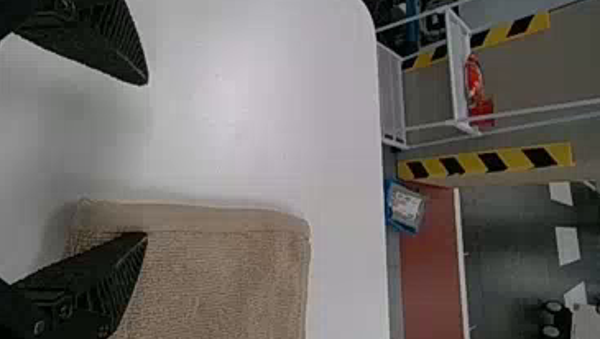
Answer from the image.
Give the depth of point (439, 222) relative to the camera. Roughly is fine.
8 ft.
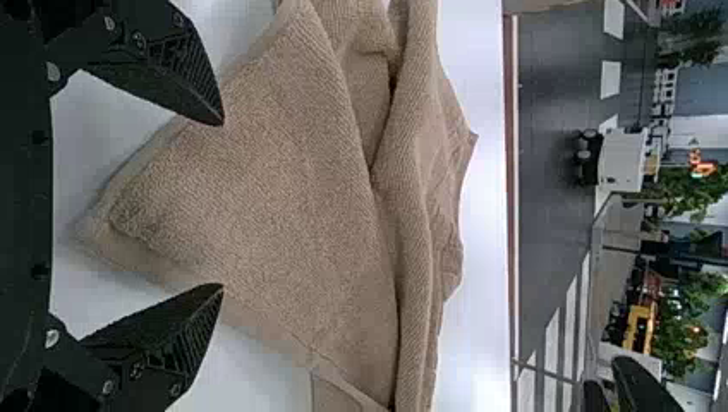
Give the depth of point (495, 392) relative to the camera. Roughly is fine.
2 ft.
